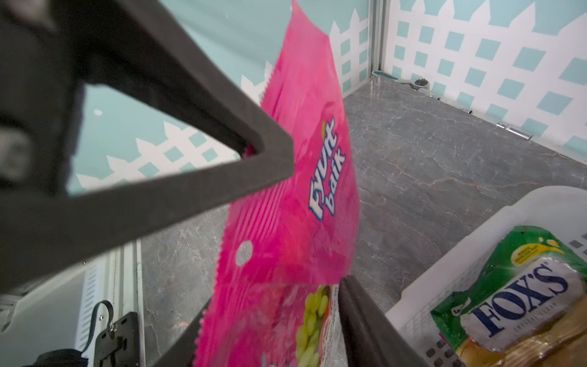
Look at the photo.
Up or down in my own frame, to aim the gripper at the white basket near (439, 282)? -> down
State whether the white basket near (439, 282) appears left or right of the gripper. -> right
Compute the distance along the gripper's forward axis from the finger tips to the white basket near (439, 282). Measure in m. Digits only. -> 0.071
